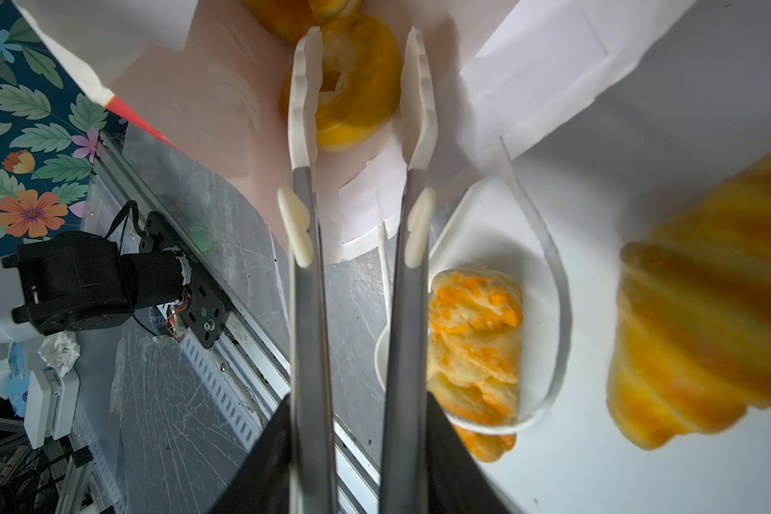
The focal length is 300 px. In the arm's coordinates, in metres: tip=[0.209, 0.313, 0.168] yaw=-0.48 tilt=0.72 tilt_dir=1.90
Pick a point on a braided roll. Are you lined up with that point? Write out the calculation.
Braided roll: at (474, 338)
Where the gripper would land if lowered vertically: (353, 407)
Offset right in the image ≈ 0.015 m
Offset up in the image ≈ -0.007 m (as if seen from straight overhead; perspective puts the point's pixel above the landing spot)
Image right, in the arm's axes = (cos(yaw), sin(yaw)) = (cos(-0.48), sin(-0.48)) = (0.887, -0.462)
Image up, in the arm's axes = (-sin(yaw), cos(yaw)) = (0.462, 0.887)
Move = offset right × image right + offset up × image up = 0.015 × (0.887, -0.462) + (-0.007) × (0.462, 0.887) = (0.010, -0.013) m
Target = tip + move = (0.209, 0.313) + (0.010, -0.013) = (0.219, 0.300) m
Distance to move = √(0.010² + (-0.013)²) = 0.016 m
Lined up (within 0.02 m)? 0.016 < 0.02, so yes
